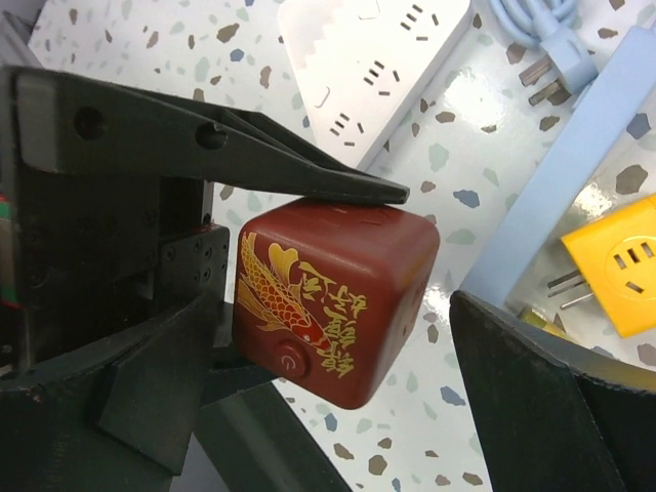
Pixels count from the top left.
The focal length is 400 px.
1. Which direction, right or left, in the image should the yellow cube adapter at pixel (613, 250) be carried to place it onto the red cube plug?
left
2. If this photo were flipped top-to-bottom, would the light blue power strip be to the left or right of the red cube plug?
right
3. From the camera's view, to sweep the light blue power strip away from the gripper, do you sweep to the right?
yes
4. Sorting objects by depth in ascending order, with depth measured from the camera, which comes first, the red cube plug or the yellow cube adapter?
the red cube plug
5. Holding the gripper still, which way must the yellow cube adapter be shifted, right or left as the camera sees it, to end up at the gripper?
left
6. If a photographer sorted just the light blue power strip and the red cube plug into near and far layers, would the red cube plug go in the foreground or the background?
the foreground
